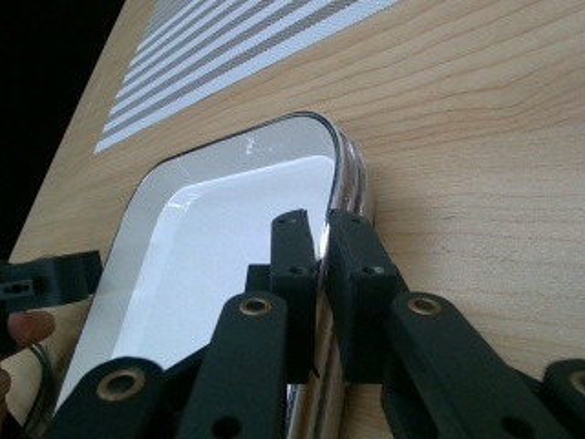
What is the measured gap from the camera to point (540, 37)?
0.418ft

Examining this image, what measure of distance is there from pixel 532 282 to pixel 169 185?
0.177 meters

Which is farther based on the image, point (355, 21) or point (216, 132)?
point (216, 132)

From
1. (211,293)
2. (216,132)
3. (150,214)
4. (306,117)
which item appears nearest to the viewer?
(306,117)

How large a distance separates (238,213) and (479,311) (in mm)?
114

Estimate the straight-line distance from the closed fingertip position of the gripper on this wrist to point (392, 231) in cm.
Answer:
3.8

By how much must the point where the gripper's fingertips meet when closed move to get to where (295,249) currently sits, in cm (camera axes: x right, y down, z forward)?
(-0.6, -0.2, -2.7)

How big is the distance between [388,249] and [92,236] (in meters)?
0.300

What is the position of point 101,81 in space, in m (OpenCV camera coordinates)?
(-0.269, -0.194, 0.549)

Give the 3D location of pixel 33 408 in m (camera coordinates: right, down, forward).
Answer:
(-0.189, 0.138, 0.282)

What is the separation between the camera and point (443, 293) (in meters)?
0.118

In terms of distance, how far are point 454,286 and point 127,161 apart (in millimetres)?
317

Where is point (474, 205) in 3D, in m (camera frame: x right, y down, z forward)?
(0.055, -0.004, 0.122)

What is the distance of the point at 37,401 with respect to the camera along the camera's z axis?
283mm

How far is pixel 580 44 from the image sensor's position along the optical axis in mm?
118

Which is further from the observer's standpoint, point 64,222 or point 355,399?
point 64,222

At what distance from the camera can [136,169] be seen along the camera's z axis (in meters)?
0.331

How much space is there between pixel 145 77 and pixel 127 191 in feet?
0.479

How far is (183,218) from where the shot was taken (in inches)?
8.52

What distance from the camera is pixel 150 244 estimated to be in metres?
0.219

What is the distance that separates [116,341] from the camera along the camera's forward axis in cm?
20.5

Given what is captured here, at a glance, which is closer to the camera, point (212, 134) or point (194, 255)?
point (194, 255)

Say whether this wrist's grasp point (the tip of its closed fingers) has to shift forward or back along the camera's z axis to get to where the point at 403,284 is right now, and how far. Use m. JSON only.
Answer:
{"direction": "back", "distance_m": 0.030}

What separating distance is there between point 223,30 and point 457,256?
26.6cm

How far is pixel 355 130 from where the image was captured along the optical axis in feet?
0.553

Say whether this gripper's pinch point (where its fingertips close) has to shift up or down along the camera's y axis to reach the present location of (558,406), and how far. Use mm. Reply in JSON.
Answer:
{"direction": "down", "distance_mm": 17}

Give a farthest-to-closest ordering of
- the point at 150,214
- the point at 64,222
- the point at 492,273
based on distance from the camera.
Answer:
the point at 64,222
the point at 150,214
the point at 492,273
